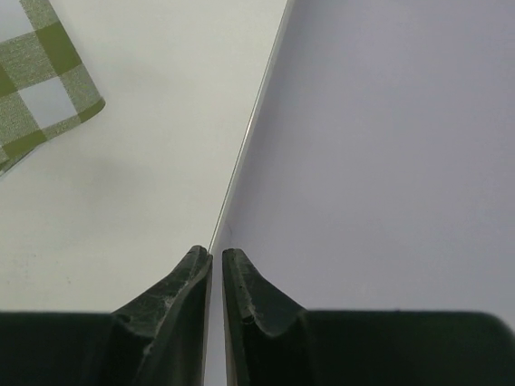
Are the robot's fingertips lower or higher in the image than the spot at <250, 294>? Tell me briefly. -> In the image, the robot's fingertips appear higher than the spot at <250, 294>.
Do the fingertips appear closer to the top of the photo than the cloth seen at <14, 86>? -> No.
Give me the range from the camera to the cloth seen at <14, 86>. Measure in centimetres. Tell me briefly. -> About 20.8 centimeters from the camera.
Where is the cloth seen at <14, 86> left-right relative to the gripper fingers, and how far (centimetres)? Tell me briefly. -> Approximately 12.4 centimeters to the left.
